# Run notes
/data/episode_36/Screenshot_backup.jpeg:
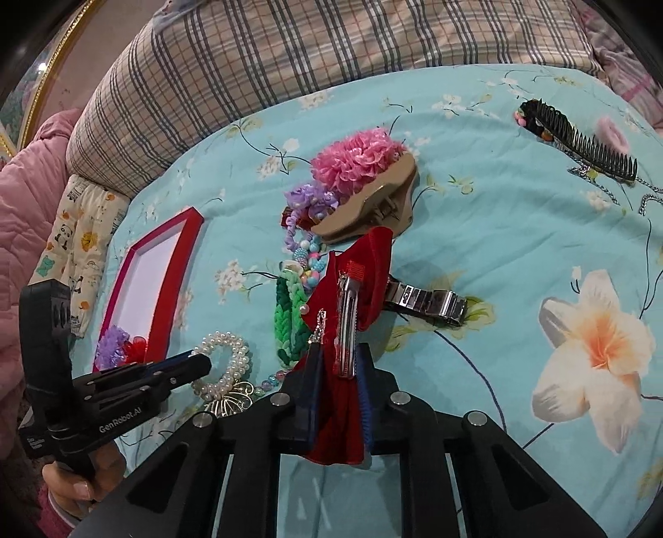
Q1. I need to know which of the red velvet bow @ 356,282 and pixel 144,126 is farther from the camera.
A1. Pixel 144,126.

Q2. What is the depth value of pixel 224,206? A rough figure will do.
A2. Approx. 334 mm.

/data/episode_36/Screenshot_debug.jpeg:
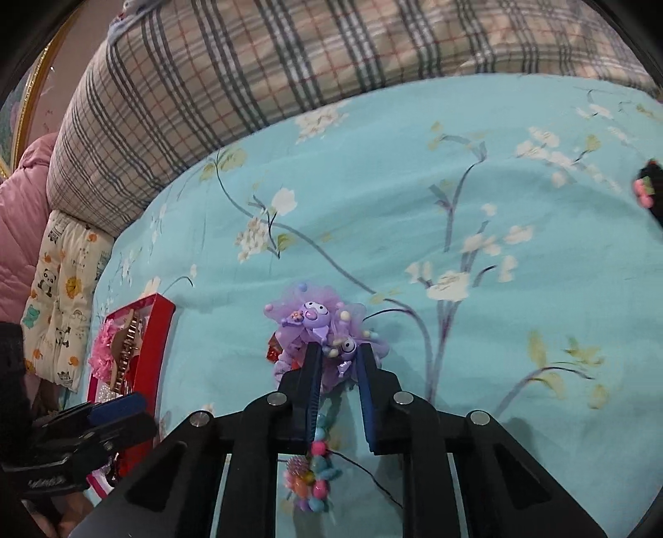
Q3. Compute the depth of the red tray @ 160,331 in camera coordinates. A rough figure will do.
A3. Approx. 223 mm.

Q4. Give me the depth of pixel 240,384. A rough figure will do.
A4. Approx. 172 mm.

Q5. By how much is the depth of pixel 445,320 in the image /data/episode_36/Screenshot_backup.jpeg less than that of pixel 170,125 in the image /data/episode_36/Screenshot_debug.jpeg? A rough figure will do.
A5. 119 mm.

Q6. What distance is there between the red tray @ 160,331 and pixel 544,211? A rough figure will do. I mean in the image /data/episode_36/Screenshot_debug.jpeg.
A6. Approx. 341 mm.

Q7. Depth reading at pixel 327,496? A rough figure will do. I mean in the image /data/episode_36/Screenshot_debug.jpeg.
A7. Approx. 104 mm.

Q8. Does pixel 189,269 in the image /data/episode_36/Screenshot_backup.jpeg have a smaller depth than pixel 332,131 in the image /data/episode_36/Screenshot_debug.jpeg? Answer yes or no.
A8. No.

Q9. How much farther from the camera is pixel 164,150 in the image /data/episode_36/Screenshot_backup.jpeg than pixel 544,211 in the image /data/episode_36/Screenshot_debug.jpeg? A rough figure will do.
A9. 326 mm.

